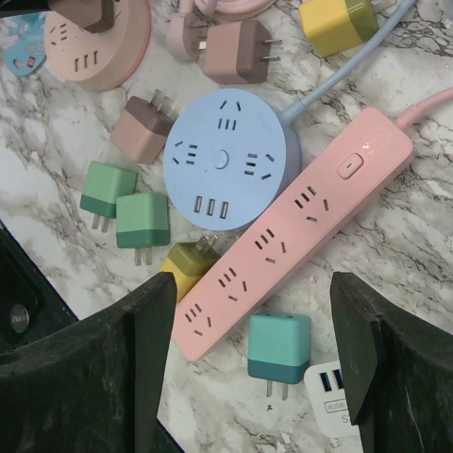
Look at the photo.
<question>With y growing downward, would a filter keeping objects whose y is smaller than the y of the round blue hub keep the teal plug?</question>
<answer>no</answer>
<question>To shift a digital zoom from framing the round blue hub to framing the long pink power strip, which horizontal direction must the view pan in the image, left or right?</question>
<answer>right</answer>
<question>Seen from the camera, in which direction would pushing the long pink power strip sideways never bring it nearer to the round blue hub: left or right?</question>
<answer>right</answer>
